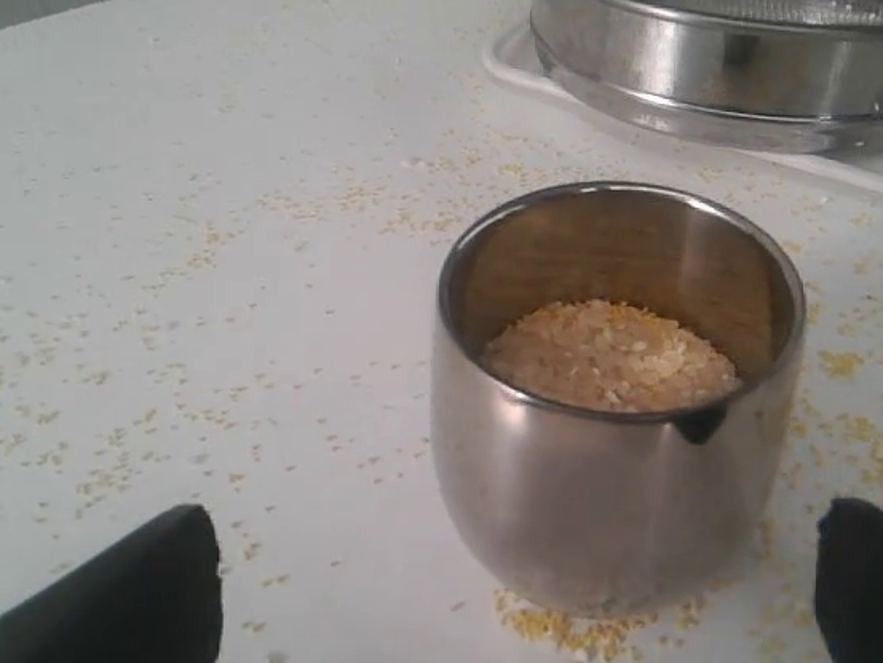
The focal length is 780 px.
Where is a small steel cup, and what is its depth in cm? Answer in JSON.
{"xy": [596, 512], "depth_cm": 13.9}
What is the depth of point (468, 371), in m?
0.13
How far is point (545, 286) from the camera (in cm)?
18.2
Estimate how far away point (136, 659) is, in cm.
9.6
